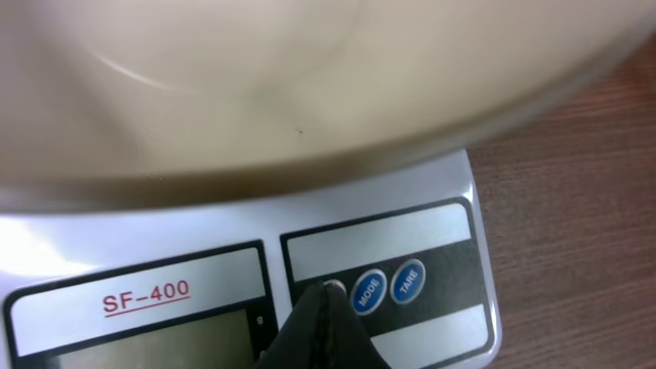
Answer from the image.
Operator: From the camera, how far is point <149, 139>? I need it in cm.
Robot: It's about 9 cm away.
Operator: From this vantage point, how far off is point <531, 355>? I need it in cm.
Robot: 14 cm, roughly.
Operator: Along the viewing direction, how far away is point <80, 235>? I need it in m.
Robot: Its depth is about 0.09 m.
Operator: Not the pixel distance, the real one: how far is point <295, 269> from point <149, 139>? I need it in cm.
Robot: My estimate is 6 cm.
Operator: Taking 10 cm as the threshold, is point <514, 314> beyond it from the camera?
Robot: Yes
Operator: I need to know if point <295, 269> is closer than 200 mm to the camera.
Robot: Yes
